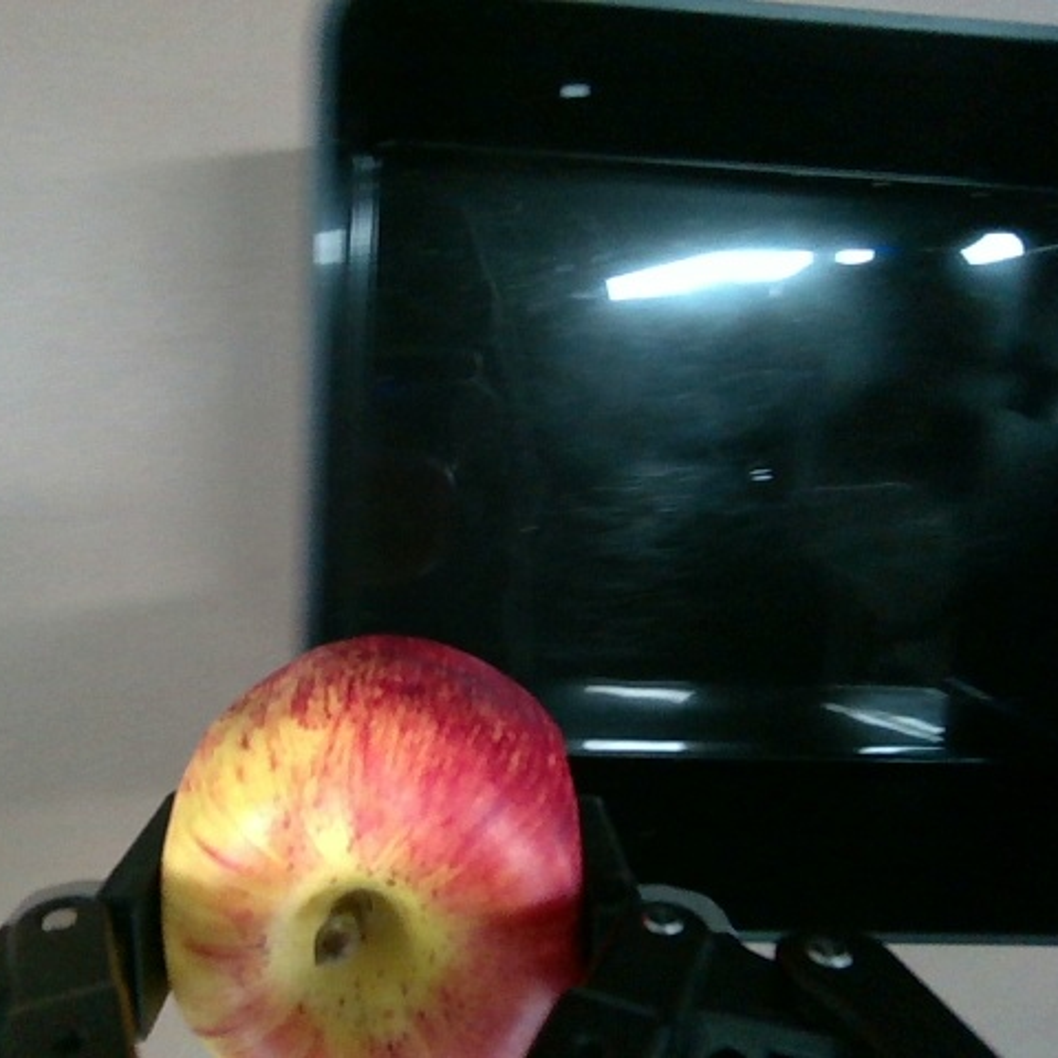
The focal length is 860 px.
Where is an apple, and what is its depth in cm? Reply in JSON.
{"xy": [373, 849], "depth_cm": 11.2}
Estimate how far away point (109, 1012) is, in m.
0.088
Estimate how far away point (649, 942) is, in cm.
10.8
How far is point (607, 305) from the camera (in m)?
0.300
